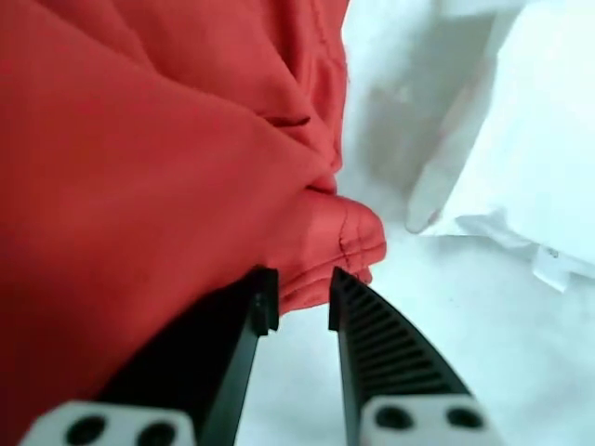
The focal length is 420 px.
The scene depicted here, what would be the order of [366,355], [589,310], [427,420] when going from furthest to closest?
[589,310]
[366,355]
[427,420]

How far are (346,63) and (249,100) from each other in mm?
39

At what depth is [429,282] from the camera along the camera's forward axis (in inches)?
7.80

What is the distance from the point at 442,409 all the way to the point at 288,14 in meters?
0.106

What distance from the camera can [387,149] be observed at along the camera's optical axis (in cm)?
16.5

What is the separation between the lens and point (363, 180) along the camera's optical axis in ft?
0.560

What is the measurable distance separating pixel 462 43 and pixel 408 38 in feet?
0.063

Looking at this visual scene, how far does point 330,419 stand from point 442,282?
0.109 m

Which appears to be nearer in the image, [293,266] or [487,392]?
[293,266]

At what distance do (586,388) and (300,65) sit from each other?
0.807 feet

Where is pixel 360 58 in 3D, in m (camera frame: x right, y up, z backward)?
(0.022, 0.058, -0.148)

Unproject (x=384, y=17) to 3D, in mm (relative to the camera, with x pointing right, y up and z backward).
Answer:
(29, 70, -142)

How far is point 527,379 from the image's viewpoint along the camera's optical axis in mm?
234

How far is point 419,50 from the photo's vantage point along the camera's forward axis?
148 millimetres

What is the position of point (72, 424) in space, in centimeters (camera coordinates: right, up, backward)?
(-3.7, -3.3, -7.0)

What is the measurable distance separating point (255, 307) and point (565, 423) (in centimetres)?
24.5

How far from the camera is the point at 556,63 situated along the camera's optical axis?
0.150 metres

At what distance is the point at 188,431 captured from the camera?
6.9cm

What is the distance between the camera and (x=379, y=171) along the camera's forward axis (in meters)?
0.169

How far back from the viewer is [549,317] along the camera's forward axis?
0.212 metres

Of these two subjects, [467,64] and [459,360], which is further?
[459,360]

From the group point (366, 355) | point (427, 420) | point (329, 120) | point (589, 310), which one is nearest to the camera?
point (427, 420)

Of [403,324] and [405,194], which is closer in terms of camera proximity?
[403,324]
